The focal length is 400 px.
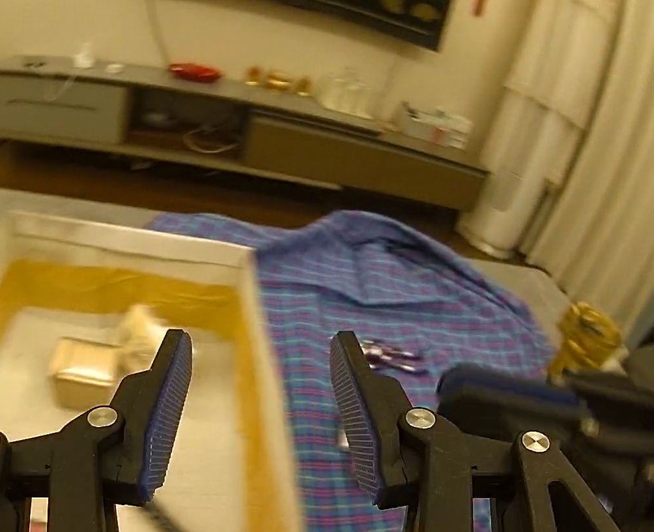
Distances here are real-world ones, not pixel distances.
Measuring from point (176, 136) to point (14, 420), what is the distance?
146.4cm

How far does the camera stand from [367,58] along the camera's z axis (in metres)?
1.738

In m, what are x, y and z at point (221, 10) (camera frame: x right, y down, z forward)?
(-0.413, -1.094, 1.433)

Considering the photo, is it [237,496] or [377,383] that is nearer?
[377,383]

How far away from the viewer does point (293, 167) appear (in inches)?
62.60

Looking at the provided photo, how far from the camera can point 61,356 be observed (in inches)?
10.15

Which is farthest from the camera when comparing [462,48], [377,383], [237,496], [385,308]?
[462,48]

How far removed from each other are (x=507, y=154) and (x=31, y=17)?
236.6cm

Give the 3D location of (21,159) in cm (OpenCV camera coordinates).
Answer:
(-136.1, -47.0, 138.0)

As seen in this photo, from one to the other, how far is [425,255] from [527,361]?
246 mm

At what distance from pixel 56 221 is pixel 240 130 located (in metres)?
1.411

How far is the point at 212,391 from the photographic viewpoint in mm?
342

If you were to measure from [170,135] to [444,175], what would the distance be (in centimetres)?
123.3

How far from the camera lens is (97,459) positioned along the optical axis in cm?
6.1

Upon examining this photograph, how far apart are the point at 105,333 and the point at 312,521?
0.258 metres

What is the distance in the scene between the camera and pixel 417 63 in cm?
181.2

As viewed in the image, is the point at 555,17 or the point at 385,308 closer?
the point at 385,308

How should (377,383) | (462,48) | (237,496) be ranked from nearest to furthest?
(377,383), (237,496), (462,48)

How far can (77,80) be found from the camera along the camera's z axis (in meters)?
1.145

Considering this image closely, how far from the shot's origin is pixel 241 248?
13.30 inches

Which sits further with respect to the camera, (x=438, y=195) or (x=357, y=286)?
(x=438, y=195)

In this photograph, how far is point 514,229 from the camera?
2.032m

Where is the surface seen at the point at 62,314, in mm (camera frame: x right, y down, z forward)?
(-253, 52, 329)
